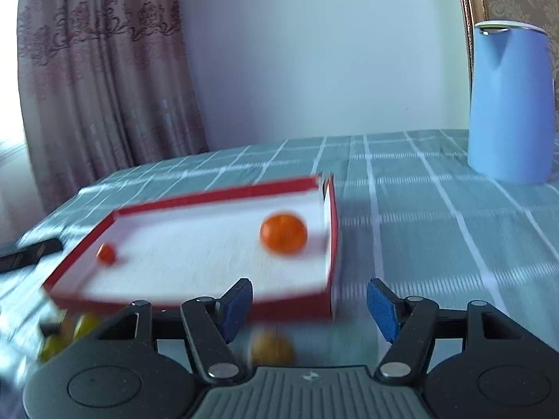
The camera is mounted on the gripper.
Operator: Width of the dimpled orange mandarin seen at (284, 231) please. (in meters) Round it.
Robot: 0.04 metres
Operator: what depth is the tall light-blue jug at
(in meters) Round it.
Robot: 0.31 metres
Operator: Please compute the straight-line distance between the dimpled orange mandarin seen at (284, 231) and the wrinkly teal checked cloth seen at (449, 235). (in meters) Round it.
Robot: 0.16 metres
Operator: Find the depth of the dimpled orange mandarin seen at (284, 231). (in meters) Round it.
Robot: 0.26 metres
